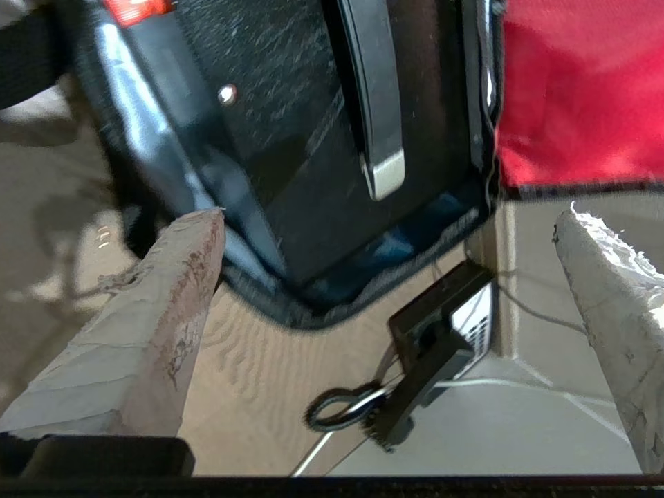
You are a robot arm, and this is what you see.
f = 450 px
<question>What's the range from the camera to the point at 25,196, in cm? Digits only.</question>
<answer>32.4</answer>
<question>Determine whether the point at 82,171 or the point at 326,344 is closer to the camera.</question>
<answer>point at 82,171</answer>
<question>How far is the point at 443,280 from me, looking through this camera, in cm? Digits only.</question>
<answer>65.9</answer>
